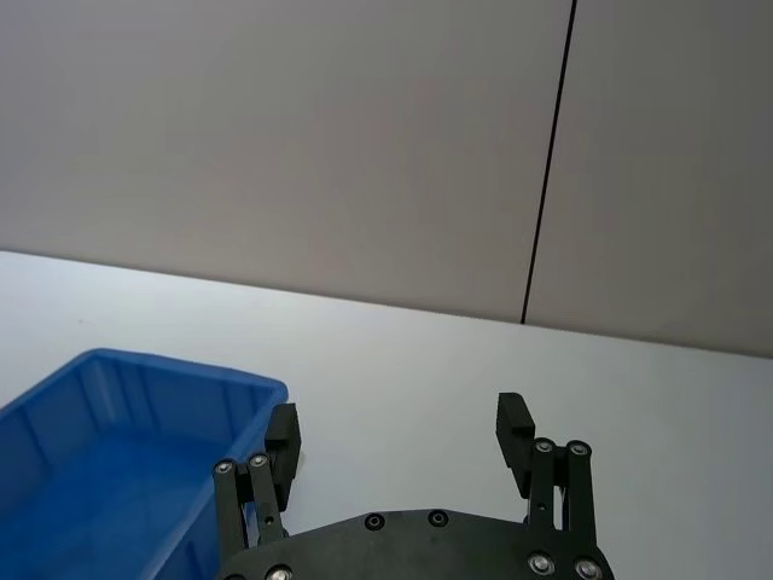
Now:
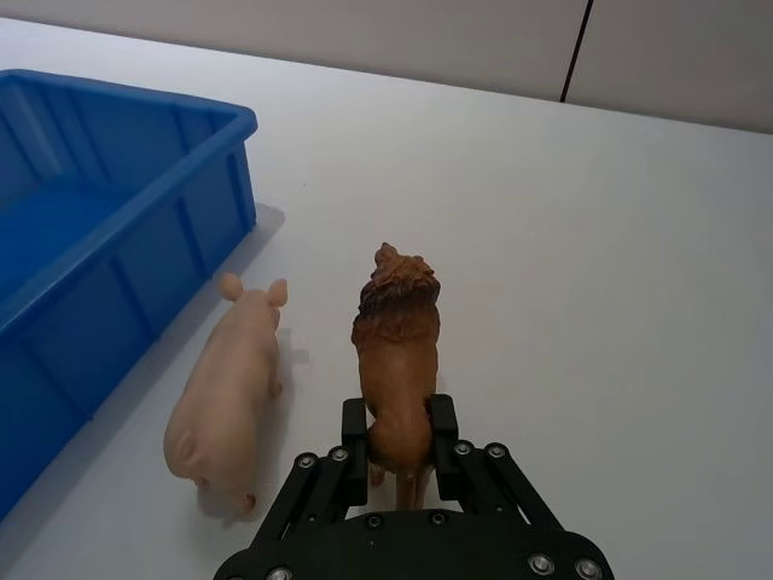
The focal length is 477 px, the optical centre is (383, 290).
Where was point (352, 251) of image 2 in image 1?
[363, 488]
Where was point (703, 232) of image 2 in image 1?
[647, 450]
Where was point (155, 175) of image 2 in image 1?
[198, 425]
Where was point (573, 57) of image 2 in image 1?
[526, 291]
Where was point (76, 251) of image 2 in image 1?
[168, 540]
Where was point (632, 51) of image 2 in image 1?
[571, 288]
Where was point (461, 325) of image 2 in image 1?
hidden
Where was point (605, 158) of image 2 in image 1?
[562, 379]
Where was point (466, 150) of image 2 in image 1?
[449, 377]
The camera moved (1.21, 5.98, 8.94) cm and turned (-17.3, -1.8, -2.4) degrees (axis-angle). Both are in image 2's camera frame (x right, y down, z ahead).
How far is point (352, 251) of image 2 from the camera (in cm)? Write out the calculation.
Match in image 1: (363, 488)
Lens distortion: small
With the camera's turn undone = (363, 488) rotated by (17.3, 1.8, 2.4) degrees = (374, 333)
Shift in y = 333 - 251 = 82 px
Pixels from centre = 333 - 290 = 43 px
Depth = (focal length * move down - pixels from centre * move ahead) / shift = (477 * 5.98 - 43 * 8.94) / 82 = (2852.46 - 384.42) / 82 = 2468.04 / 82 = 30.1 cm
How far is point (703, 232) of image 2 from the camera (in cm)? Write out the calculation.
Match in image 1: (647, 450)
Lens distortion: small
With the camera's turn undone = (647, 450) rotated by (17.3, 1.8, 2.4) degrees = (648, 312)
Shift in y = 312 - 232 = 80 px
Pixels from centre = 312 - 290 = 22 px
Depth = (focal length * move down - pixels from centre * move ahead) / shift = (477 * 5.98 - 22 * 8.94) / 80 = (2852.46 - 196.68) / 80 = 2655.78 / 80 = 33.2 cm
